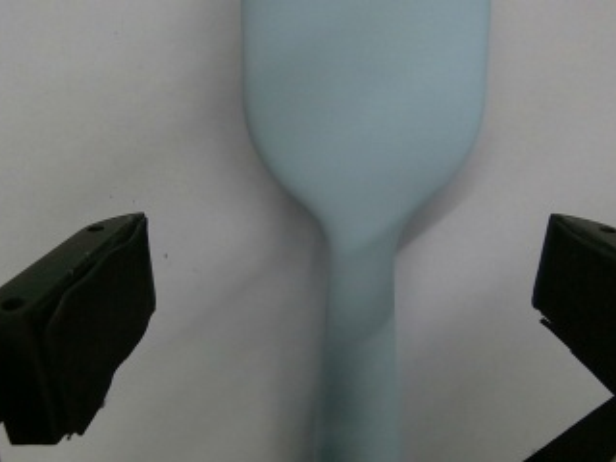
How do point (135,45) and point (37,297) compare, which is closer to the camera? point (37,297)
Now find how far point (472,212) is from point (37,297). Measure in inches. Round it. 6
Which would the camera see as farther away: point (178,349) or point (584,308)? point (178,349)
Find the distance between point (574,56) and the camera. Measure in inches. Round it. 6
What's the range from the camera to point (472,212)? Measure in inches. Round it. 6
Is it more than 9 in from the camera to point (199,397)? Reply YES or NO. NO
Estimate the real-world distance between point (178,349) and point (574,56). Measure in inches. Round it. 7
